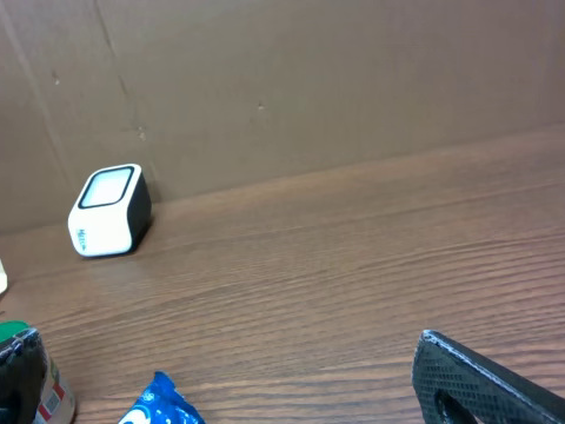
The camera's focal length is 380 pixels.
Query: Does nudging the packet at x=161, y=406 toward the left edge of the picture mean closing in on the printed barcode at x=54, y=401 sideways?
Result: Yes
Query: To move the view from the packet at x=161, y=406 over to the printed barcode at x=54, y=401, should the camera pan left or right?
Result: Left
